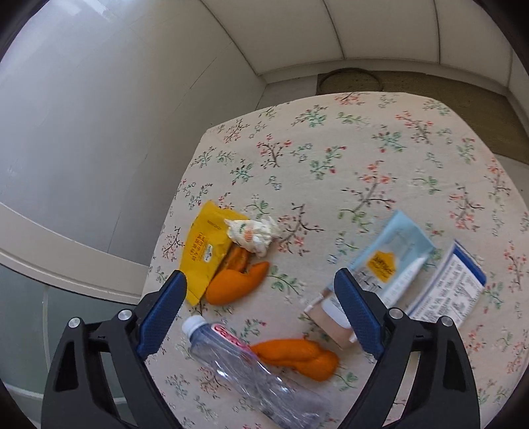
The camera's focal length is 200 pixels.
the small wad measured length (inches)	2
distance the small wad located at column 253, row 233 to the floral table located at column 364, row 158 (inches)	6
